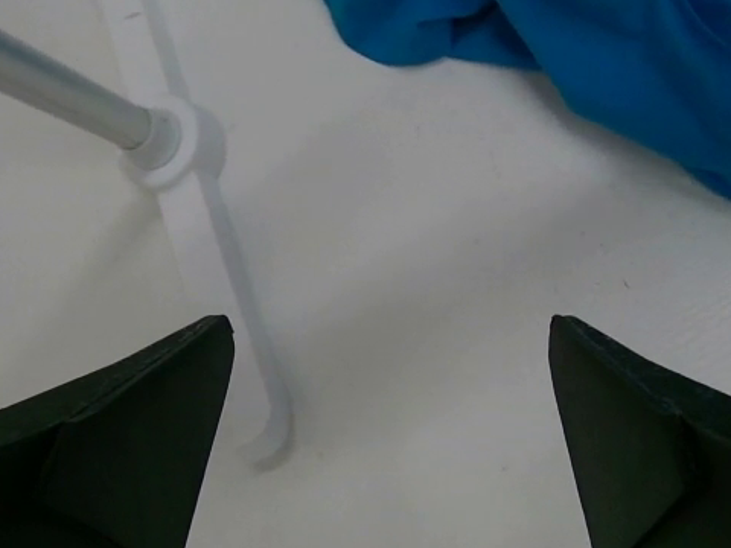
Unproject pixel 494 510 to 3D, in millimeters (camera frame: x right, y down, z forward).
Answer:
(61, 113, 281)

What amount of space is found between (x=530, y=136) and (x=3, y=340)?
360 millimetres

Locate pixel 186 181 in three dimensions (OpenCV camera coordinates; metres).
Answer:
(-0.100, -0.052, 0.342)

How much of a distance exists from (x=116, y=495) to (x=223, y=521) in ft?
0.856

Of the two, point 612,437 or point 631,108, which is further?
point 631,108

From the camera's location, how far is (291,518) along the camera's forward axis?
320 millimetres

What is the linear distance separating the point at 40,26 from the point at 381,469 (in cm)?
38.0

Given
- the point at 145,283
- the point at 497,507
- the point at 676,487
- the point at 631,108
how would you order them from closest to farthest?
the point at 676,487
the point at 631,108
the point at 497,507
the point at 145,283

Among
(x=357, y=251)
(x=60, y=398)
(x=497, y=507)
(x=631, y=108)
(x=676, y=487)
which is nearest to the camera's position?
(x=676, y=487)

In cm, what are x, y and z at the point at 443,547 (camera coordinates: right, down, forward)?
(3.8, 13.3, 28.8)

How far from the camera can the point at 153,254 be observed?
1.215 ft

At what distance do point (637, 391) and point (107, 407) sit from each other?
0.270ft

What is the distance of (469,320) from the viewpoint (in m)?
0.293

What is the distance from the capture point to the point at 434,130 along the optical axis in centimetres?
30.9

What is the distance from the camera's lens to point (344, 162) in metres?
0.327

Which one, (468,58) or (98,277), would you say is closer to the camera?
(468,58)

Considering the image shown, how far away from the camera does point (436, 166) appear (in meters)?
0.307

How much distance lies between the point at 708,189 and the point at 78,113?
29.3 cm

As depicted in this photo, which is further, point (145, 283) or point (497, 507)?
point (145, 283)

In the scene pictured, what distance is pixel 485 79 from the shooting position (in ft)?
0.989

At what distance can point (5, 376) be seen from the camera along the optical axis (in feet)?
1.332

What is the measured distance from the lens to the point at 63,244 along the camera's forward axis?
399mm

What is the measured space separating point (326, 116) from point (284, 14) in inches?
2.83
